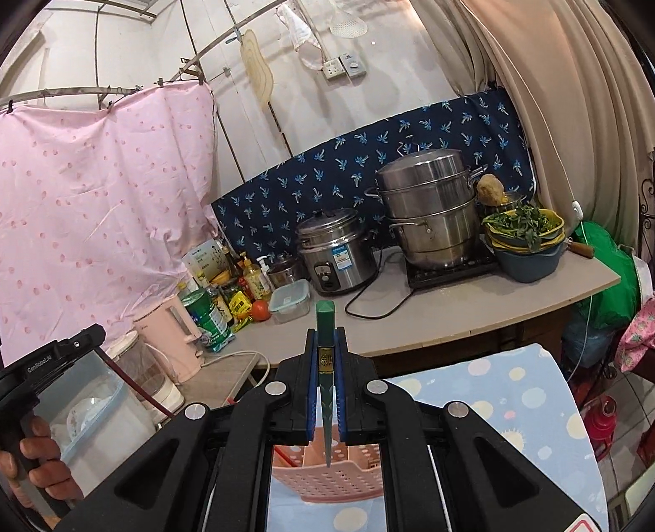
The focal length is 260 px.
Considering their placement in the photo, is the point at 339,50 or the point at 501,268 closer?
the point at 501,268

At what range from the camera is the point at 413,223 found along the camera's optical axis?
666mm

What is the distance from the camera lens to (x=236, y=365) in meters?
0.671

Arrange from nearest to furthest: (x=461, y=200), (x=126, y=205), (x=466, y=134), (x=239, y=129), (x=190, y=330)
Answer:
(x=461, y=200) < (x=190, y=330) < (x=126, y=205) < (x=466, y=134) < (x=239, y=129)

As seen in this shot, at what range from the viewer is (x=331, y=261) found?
0.851 meters

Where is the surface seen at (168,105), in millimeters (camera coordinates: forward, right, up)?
(872, -735, 754)

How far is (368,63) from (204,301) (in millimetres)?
1186

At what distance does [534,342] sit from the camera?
0.593 m

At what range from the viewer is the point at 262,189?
3.666ft

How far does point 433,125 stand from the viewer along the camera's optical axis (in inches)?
33.37

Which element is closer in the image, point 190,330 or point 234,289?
point 190,330

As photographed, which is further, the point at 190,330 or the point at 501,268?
the point at 190,330

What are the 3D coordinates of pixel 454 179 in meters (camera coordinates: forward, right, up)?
(0.598, 0.330, 0.227)

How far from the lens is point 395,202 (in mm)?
694

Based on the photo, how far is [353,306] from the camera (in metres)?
0.808

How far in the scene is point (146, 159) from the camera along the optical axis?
836 mm

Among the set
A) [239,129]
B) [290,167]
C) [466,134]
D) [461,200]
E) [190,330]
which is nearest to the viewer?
[461,200]

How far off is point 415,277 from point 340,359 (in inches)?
27.29

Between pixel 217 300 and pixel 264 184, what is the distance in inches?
21.50

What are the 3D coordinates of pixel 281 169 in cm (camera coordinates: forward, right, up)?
(105.8, -19.6, 41.7)

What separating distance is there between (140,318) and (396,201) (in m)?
0.812

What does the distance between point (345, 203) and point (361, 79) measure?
0.585 meters

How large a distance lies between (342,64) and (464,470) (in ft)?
4.108
